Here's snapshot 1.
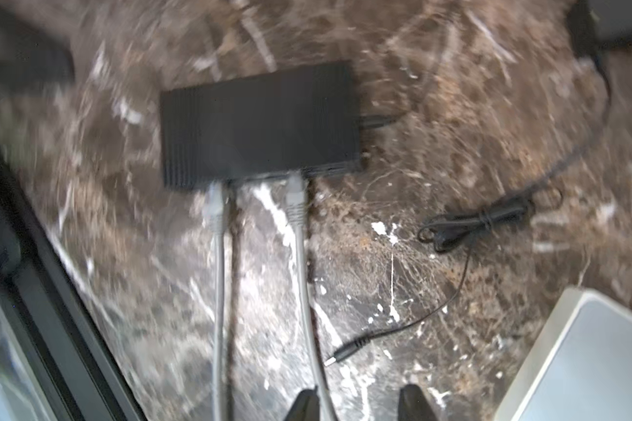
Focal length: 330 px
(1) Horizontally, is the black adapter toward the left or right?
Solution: Right.
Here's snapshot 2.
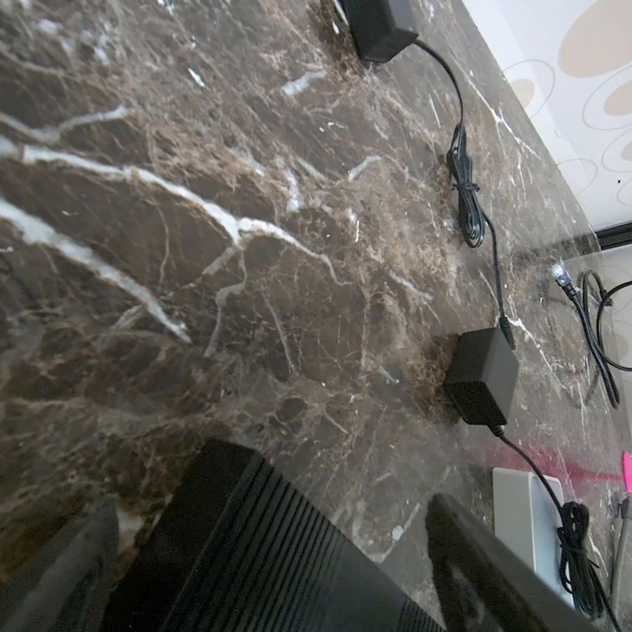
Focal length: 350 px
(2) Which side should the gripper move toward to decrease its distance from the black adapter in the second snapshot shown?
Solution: Right.
